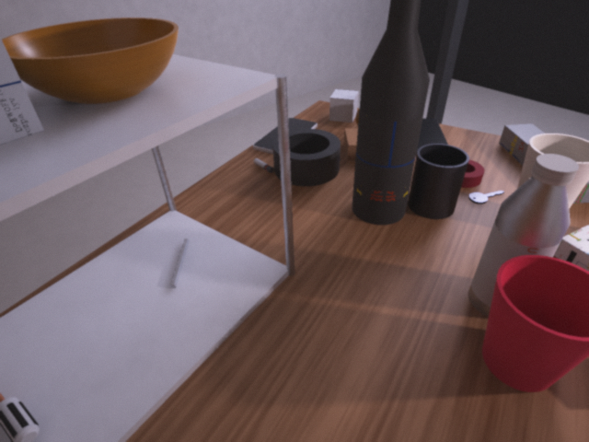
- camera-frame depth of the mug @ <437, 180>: 48.8 cm
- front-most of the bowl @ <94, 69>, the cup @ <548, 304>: the bowl
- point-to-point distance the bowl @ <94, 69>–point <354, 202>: 36.8 cm
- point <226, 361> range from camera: 36.4 cm
